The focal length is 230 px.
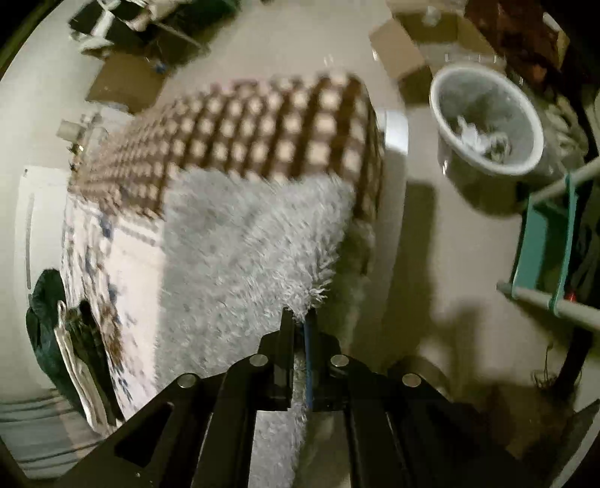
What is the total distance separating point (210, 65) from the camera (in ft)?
2.42

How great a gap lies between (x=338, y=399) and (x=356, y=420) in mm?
12

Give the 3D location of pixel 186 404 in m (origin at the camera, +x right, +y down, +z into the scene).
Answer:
(-0.031, 0.042, 0.049)

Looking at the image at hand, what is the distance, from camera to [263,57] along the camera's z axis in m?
0.58

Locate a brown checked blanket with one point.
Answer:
(262,131)

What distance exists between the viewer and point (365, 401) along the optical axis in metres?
0.05

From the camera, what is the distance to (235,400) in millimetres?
52

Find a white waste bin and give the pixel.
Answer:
[487,120]

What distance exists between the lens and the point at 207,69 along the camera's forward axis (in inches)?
29.27

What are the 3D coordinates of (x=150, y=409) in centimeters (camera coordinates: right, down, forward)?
(-4.3, 4.5, 4.5)

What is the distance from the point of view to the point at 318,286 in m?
0.11

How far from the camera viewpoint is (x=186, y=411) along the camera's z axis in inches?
1.84

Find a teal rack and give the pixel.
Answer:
(551, 244)

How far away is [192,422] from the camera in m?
0.05
